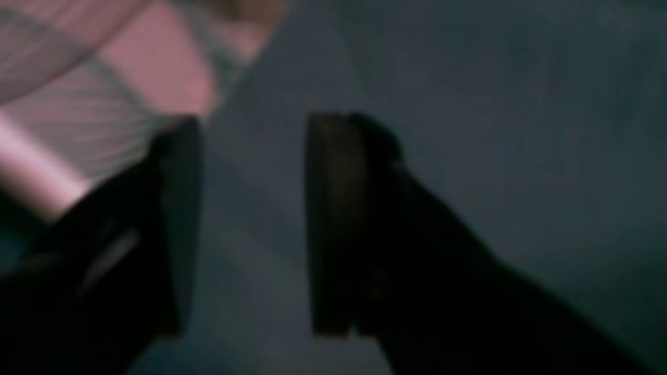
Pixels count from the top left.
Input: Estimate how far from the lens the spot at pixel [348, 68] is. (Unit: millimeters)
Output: 176 millimeters.
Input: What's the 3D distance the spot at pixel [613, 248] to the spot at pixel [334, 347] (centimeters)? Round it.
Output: 11 centimeters.
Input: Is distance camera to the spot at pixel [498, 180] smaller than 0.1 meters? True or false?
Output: False.
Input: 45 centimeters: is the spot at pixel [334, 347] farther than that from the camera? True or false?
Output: False.
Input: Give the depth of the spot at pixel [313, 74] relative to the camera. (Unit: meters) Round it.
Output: 0.17 meters.
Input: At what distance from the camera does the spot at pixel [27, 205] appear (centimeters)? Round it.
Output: 15 centimeters.
